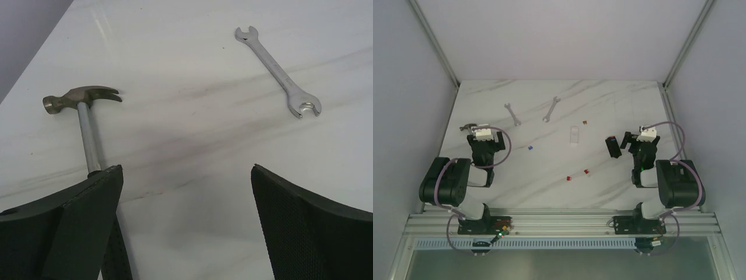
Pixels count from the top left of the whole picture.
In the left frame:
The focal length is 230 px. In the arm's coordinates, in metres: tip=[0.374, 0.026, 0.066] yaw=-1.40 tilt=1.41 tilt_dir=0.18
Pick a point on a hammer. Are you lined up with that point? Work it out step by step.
Hammer: pixel (84, 111)
Where the gripper would land if lowered vertically: (181, 195)
Error right in the picture ≈ -0.104 m
Error up in the picture ≈ 0.088 m
Picture right, in the arm's axes = (cos(yaw), sin(yaw)) = (cos(-1.40), sin(-1.40)) = (0.170, -0.985)
Picture up, in the arm's axes = (-sin(yaw), cos(yaw)) = (0.985, 0.170)
Move = error right × picture right + error up × picture up = -0.104 × (0.170, -0.985) + 0.088 × (0.985, 0.170) = (0.069, 0.117) m
New position = tip + move = (0.374, 0.026) + (0.069, 0.117) = (0.443, 0.143) m
Distance to move = √(0.069² + 0.117²) = 0.136 m
Lined up (within 0.02 m)? 0.136 ≥ 0.02, so no
